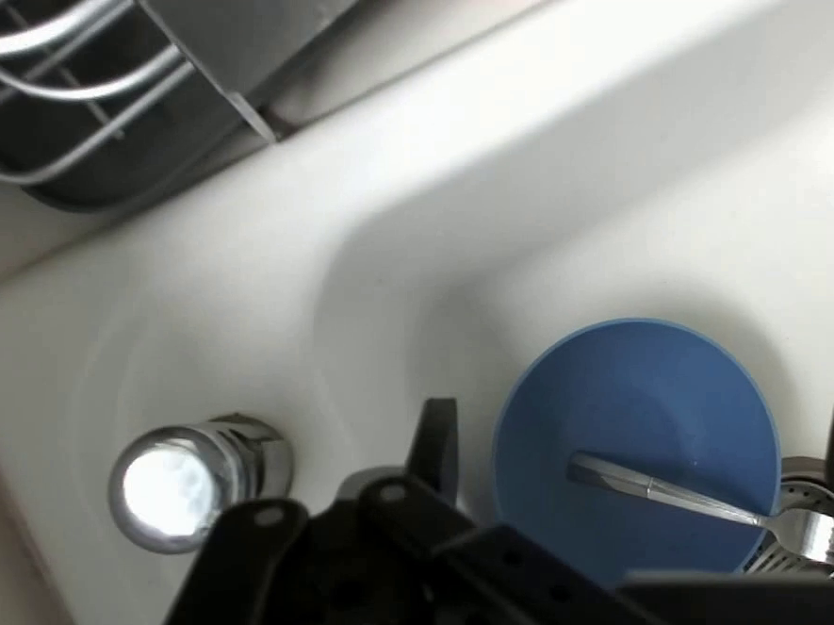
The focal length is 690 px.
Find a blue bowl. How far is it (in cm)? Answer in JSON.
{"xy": [643, 396], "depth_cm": 46.3}
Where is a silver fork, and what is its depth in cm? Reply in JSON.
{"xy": [698, 500], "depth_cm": 43.8}
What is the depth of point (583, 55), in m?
0.292
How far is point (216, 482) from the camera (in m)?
0.219
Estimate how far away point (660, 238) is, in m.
0.474
